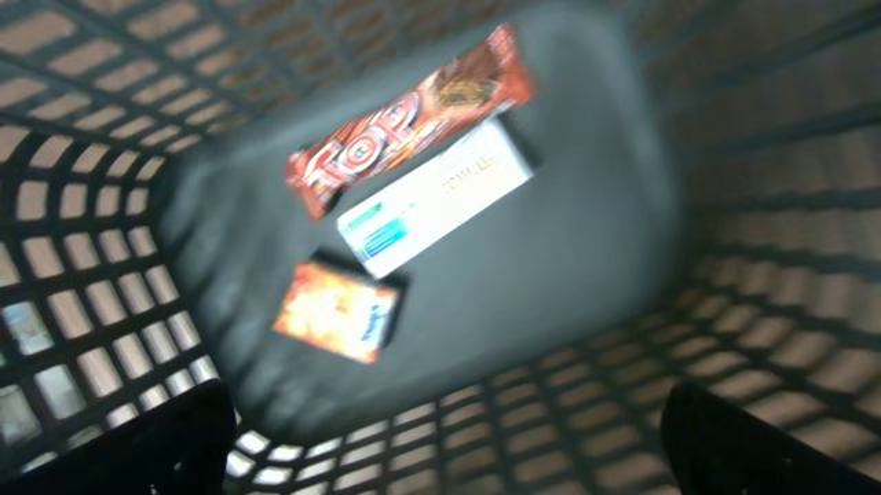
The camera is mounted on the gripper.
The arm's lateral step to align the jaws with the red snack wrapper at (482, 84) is 1 in right.
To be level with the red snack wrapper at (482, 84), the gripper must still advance 10 in.
